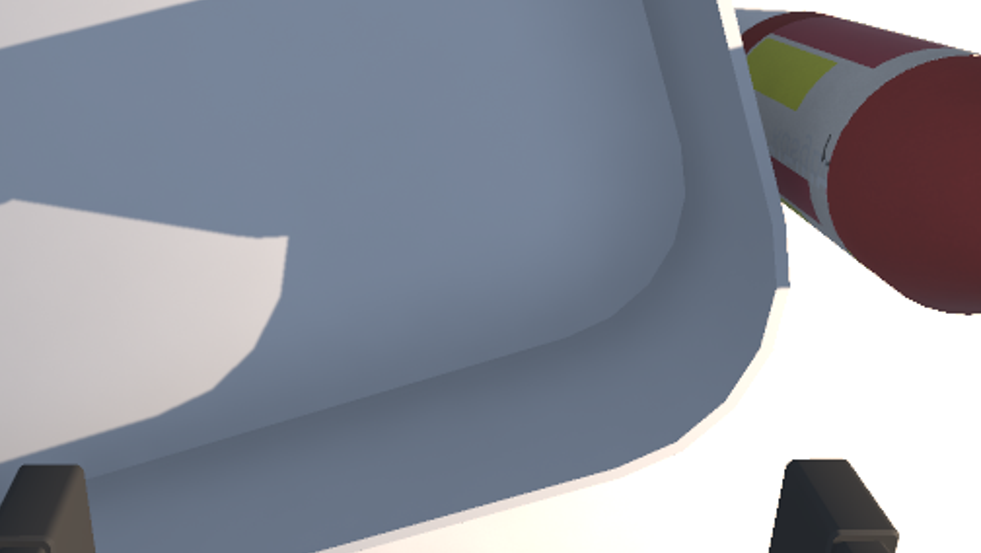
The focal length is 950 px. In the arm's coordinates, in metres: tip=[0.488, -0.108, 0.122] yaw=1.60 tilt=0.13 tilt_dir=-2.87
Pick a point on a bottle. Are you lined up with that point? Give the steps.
Bottle: pixel (888, 150)
Spot straight below the gripper: (416, 213)
Error right in the image ~ 0.090 m
Error up in the image ~ 0.045 m
Image right, in the arm's axes = (cos(yaw), sin(yaw)) = (cos(1.60), sin(1.60)) = (-0.029, 1.000)
Image up, in the arm's axes = (-sin(yaw), cos(yaw)) = (-1.000, -0.029)
Move = error right * image right + error up * image up = 0.090 * (-0.029, 1.000) + 0.045 * (-1.000, -0.029) = (-0.048, 0.089) m
Target = tip + move = (0.488, -0.108) + (-0.048, 0.089) = (0.440, -0.019) m
Length of the move = sqrt((-0.048)**2 + 0.089**2) = 0.101 m
Lined up (within 0.02 m)? 0.101 >= 0.02, so no
